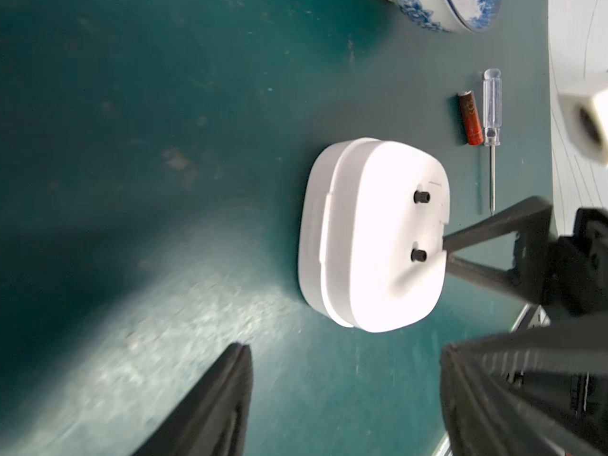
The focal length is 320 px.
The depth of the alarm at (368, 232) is 146 millimeters.
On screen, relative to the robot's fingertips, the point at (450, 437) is lower.
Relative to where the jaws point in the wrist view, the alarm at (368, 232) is 3 millimeters up.
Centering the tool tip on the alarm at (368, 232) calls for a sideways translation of 10 millimeters to the right.
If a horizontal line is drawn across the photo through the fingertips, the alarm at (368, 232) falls above it.
